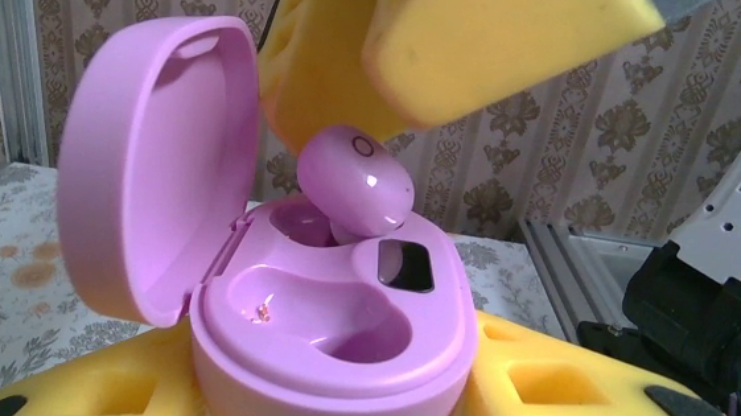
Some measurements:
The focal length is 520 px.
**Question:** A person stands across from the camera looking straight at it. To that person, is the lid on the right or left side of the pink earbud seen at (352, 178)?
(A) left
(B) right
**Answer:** (B)

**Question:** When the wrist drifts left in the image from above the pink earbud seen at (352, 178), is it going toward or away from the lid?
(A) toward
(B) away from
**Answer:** (A)

